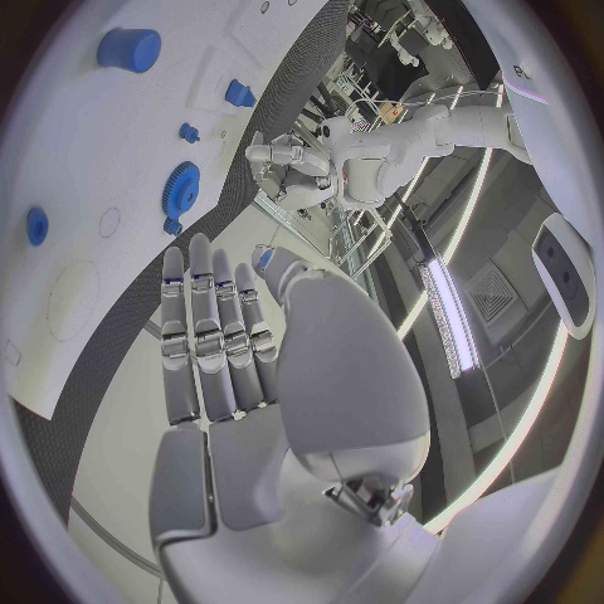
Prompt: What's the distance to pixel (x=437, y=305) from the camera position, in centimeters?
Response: 52 centimeters.

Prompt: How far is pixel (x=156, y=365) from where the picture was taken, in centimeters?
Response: 76 centimeters.

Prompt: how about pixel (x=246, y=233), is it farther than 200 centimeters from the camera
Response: No.

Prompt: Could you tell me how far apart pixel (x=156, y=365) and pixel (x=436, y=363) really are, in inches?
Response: 106 inches.

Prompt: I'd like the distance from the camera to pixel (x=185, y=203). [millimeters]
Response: 171 millimeters.

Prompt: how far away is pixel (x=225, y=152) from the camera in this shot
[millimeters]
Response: 230 millimeters.

